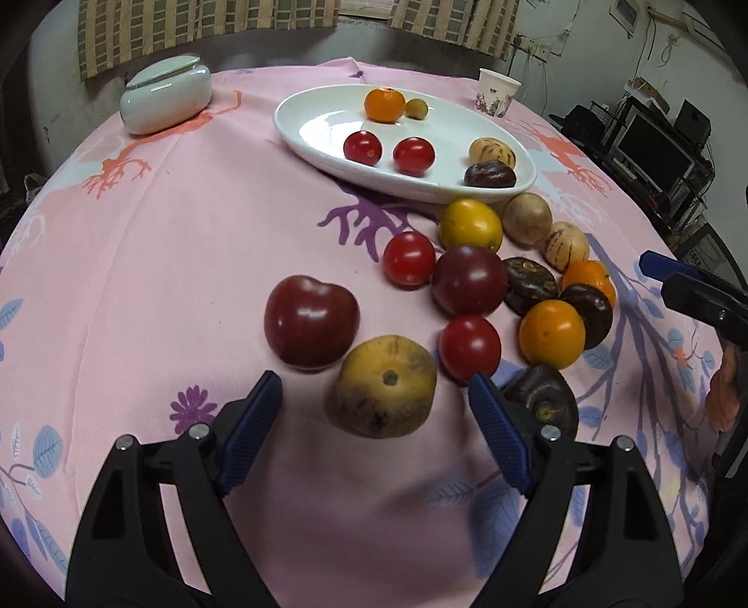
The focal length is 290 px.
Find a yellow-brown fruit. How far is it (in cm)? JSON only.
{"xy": [386, 391], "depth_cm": 9.8}
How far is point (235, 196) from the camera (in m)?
0.180
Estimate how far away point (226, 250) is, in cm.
15.3
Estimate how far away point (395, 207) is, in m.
0.189
